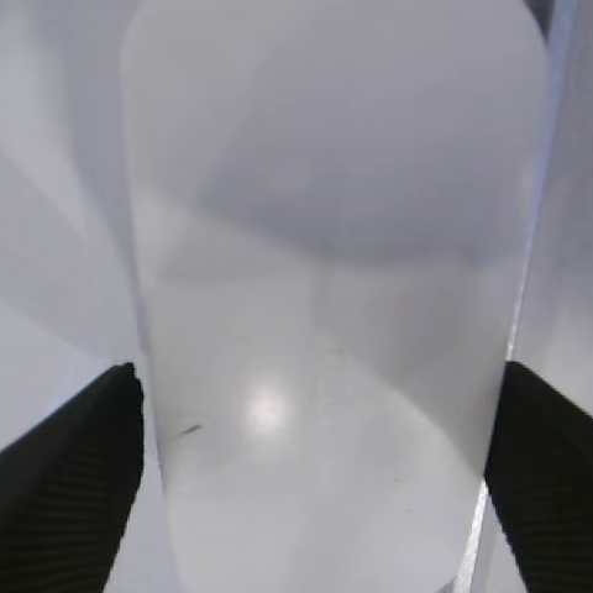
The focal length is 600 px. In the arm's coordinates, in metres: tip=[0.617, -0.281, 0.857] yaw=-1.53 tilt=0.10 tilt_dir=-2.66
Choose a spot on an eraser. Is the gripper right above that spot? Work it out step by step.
Eraser: at (328, 310)
Where the gripper would land: (312, 401)
Offset right in the picture ≈ 0.002 m
Offset up in the picture ≈ 0.026 m
Picture right, in the arm's axes = (cos(yaw), sin(yaw)) = (cos(-1.53), sin(-1.53)) = (0.041, -0.999)
Picture up, in the arm's axes = (-sin(yaw), cos(yaw)) = (0.999, 0.041)
Move = offset right × picture right + offset up × picture up = 0.002 × (0.041, -0.999) + 0.026 × (0.999, 0.041) = (0.026, -0.001) m
Target = tip + move = (0.617, -0.281) + (0.026, -0.001) = (0.643, -0.282) m
Length of the move = √(0.026² + (-0.001)²) = 0.026 m
Lined up (within 0.02 m)? 0.026 ≥ 0.02, so no
